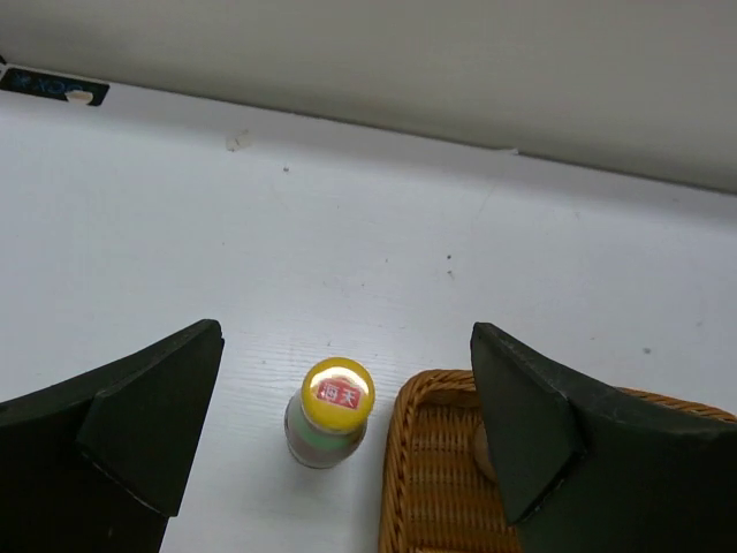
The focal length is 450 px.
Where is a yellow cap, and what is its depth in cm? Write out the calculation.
Pixel: (339, 394)
Edge pixels: (303, 385), (374, 403)
Span in pixels = sqrt((374 - 303)^2 + (403 - 385)^2) = 73 px
Physical span ≈ 3.2 cm
Depth = focal length * physical span / span in pixels = 450 * 3.2 / 73 = 19.7 cm
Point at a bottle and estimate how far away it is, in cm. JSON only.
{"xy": [326, 417], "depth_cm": 19.6}
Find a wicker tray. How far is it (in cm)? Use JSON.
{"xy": [439, 501], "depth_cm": 35.4}
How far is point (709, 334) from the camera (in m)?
0.46
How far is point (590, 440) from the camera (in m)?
0.07
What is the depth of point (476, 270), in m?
0.45
